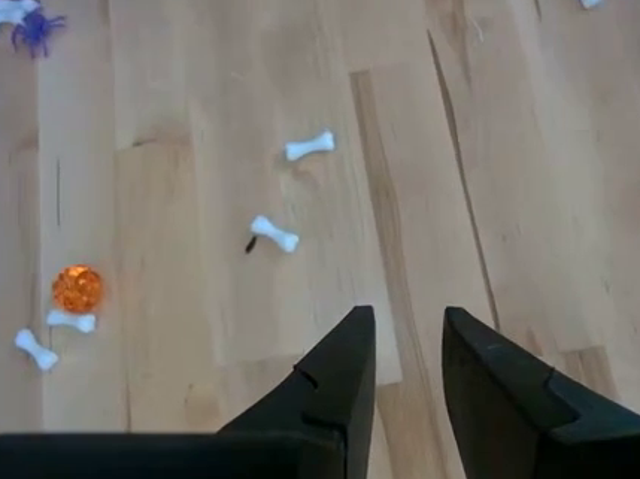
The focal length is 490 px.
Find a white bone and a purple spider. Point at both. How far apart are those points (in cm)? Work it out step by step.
White bone: pixel (263, 227), depth ≈ 23.5 cm
Purple spider: pixel (32, 33), depth ≈ 28.2 cm
Gap in the image plane ≈ 18.7 cm
Depth gap = 28.2 - 23.5 = 4.7 cm
Distance = √(gap in the image plane² + depth gap²) = √(18.7² + 4.7²) = 19.3 cm
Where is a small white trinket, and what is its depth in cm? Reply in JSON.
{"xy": [320, 143], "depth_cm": 24.1}
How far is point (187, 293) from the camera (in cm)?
23.7
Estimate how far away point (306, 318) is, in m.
0.226
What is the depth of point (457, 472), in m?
0.204
